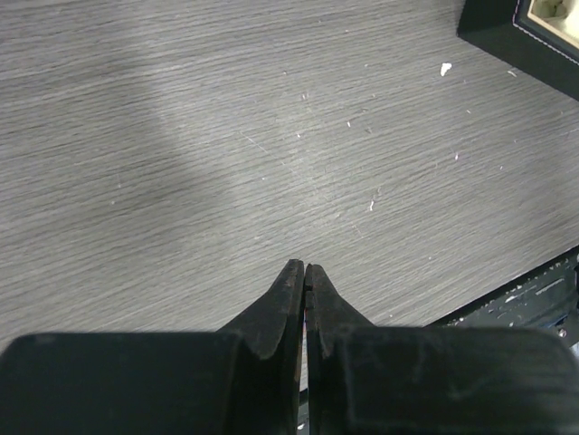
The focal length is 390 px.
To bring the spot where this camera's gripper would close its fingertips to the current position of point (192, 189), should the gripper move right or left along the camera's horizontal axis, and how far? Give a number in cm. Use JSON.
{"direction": "left", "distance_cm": 5.8}

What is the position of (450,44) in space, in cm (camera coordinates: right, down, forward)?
(10.8, -11.6, 25.7)

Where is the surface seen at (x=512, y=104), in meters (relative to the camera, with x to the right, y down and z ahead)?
(0.172, -0.087, 0.291)

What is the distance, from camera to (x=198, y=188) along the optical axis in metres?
0.218

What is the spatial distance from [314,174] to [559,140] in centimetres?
23.2

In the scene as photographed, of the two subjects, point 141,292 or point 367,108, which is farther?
point 367,108

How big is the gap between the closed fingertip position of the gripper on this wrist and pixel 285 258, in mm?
100

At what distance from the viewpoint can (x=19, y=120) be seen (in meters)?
0.181

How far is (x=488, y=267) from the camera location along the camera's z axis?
324 mm

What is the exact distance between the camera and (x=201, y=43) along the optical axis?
0.661 feet

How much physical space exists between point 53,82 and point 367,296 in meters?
0.226

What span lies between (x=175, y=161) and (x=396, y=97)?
145mm

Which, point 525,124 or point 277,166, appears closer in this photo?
point 277,166

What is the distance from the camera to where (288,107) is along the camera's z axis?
226 millimetres

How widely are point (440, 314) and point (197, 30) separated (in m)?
0.269

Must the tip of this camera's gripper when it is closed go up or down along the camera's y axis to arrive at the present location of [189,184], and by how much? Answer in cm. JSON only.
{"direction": "up", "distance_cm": 3.7}

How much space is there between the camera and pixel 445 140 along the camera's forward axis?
0.899 feet

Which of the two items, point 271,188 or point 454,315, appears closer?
point 271,188

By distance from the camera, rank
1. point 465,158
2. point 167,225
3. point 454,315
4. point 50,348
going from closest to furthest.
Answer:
point 50,348 < point 167,225 < point 465,158 < point 454,315

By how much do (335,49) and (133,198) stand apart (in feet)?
0.463

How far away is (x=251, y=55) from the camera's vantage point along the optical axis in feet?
0.695

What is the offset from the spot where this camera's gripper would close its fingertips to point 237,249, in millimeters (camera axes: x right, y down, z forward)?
(-36, 0, 86)

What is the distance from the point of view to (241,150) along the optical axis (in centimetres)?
22.2

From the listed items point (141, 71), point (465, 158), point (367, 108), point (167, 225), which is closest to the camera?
point (141, 71)

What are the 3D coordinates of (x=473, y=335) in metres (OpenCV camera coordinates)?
(0.016, 0.010, 0.033)

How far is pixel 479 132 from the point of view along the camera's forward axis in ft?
0.934

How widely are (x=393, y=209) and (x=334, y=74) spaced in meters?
0.100
